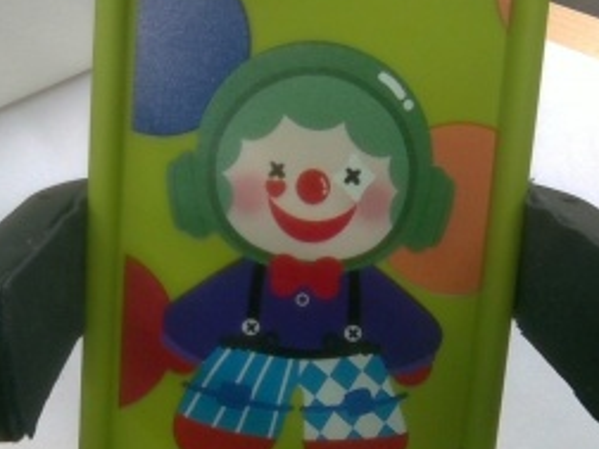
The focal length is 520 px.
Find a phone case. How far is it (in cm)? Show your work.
Position in the image: (322, 13)
Endpoints: (90, 162), (525, 178)
Apparent span = √((525 − 90)² + (178 − 162)²) = 435 px
Real span ≈ 6.6 cm
Depth = focal length × real span / apparent span = 520 × 6.6 / 435 = 7.9 cm
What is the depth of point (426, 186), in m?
0.079
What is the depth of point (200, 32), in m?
0.076
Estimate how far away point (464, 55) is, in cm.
7.7
